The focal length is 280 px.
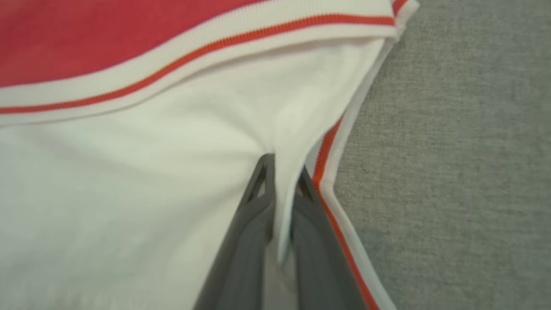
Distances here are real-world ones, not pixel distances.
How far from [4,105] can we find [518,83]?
200 mm

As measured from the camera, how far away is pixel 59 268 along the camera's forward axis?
0.098 meters

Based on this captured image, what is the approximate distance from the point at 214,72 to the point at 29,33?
0.090 m

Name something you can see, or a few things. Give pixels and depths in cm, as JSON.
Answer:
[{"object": "white fabric", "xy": [78, 162], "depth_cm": 10.2}]

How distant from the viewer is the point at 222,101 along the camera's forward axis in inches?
3.97

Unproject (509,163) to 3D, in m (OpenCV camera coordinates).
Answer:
(0.079, 0.003, 0.093)

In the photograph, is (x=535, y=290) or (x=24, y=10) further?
(x=24, y=10)

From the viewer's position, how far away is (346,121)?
0.325 feet

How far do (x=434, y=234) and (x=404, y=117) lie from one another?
40 mm

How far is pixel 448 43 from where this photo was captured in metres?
0.103

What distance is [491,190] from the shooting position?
0.303 ft

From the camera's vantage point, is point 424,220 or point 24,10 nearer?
point 424,220

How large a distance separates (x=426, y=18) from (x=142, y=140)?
0.120 metres

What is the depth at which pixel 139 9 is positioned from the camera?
111mm

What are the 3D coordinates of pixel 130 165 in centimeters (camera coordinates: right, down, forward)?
(-5.3, 0.4, 10.1)

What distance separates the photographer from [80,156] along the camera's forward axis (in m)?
0.102

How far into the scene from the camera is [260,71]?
0.100m
